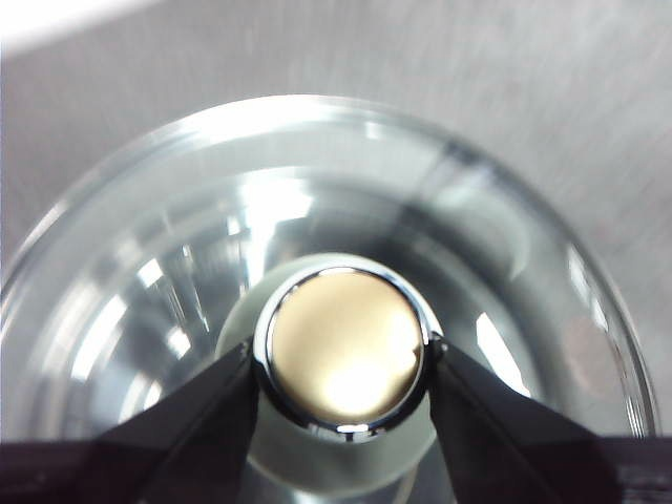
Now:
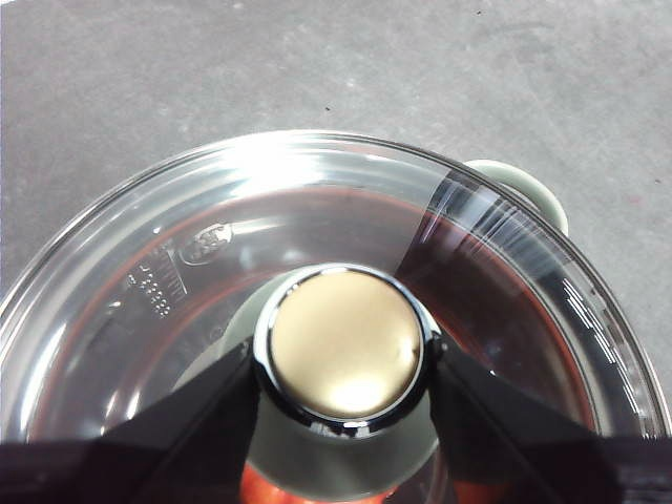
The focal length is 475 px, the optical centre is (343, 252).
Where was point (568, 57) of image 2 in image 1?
[548, 96]
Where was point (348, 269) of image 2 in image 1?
moved
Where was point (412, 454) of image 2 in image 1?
moved
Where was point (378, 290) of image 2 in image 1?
moved
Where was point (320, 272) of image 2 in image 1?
moved
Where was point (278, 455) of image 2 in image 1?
moved
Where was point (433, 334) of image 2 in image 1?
on the gripper
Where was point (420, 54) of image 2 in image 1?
[414, 88]
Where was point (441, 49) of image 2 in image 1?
[433, 85]
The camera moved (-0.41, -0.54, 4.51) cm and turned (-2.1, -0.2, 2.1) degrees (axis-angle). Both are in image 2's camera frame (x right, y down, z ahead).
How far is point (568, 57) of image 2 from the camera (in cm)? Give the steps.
Match in image 1: (548, 96)
Lens distortion: small
Without the rotation = (548, 96) rotated by (2.1, 0.2, -2.1) degrees = (546, 69)
Shift in x = 546 − 568 = -22 px
Pixels from centre = 546 − 343 = 203 px
Depth = (focal length × move right − pixels from centre × move ahead) / shift = (475 × (-0.41) − 203 × 4.51) / (-22) = (-194.75 − 915.53) / (-22) = -1110.28 / (-22) = 50.5 cm
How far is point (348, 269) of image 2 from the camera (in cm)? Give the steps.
Match in image 1: it moved, so can't triangulate
Estimated depth ≈ 12.5 cm
